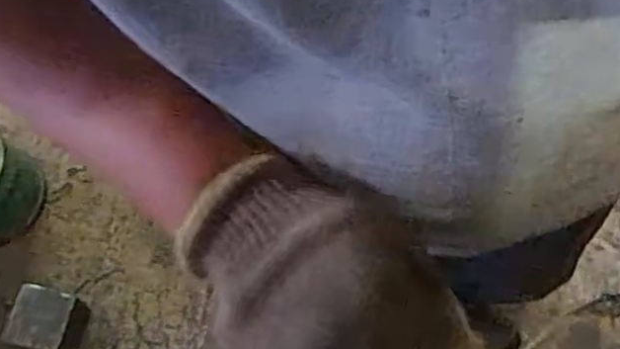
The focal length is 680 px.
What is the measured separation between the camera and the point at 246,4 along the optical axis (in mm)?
255

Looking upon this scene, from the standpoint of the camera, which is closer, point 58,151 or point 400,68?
point 400,68

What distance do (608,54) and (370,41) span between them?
3.48 inches

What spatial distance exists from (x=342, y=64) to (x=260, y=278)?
94 millimetres

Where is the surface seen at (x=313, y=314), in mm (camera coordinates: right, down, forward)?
(1, 54, 264)

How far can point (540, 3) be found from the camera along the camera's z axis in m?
0.246

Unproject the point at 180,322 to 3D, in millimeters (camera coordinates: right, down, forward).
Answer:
(-232, 263, 1202)

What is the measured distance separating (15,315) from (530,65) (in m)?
1.034

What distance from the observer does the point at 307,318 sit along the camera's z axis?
0.265 metres

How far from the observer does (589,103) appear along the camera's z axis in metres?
0.271

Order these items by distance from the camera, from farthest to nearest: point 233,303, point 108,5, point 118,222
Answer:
point 118,222 > point 233,303 > point 108,5

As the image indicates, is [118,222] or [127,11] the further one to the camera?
[118,222]

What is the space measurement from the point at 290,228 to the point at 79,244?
104.2 centimetres

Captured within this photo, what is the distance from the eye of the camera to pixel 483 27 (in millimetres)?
253

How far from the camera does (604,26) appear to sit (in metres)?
0.253

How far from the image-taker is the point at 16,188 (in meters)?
1.289

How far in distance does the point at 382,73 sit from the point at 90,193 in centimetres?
110.0

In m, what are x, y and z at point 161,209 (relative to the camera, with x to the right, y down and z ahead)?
(-0.286, 0.066, 1.295)

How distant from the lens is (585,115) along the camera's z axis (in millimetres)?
275

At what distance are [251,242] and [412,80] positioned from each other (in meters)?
0.096

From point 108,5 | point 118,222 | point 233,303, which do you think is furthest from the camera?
point 118,222

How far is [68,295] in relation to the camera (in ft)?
3.682
